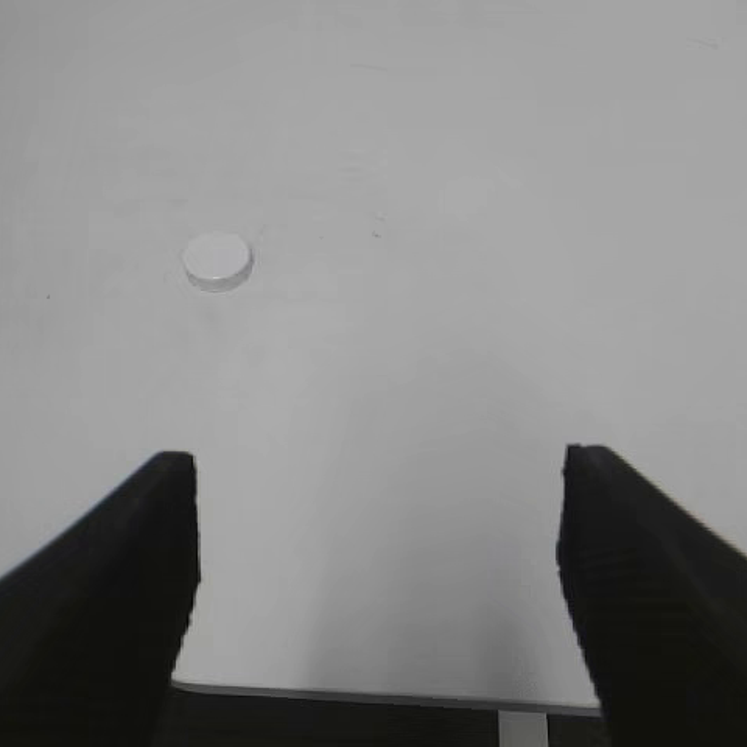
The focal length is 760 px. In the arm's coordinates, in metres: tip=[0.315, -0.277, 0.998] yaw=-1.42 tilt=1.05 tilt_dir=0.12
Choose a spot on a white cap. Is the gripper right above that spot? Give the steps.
White cap: at (217, 257)
Going straight down, the gripper lands at: (350, 741)
Error right in the image ≈ -0.080 m
Error up in the image ≈ 0.253 m
Image right, in the arm's axes = (cos(yaw), sin(yaw)) = (cos(-1.42), sin(-1.42)) = (0.150, -0.989)
Image up, in the arm's axes = (-sin(yaw), cos(yaw)) = (0.989, 0.150)
Move = error right × image right + error up × image up = -0.080 × (0.150, -0.989) + 0.253 × (0.989, 0.150) = (0.238, 0.117) m
Goal = tip + move = (0.315, -0.277) + (0.238, 0.117) = (0.553, -0.160) m
Length of the move = √(0.238² + 0.117²) = 0.265 m
Lined up (within 0.02 m)? 0.265 ≥ 0.02, so no
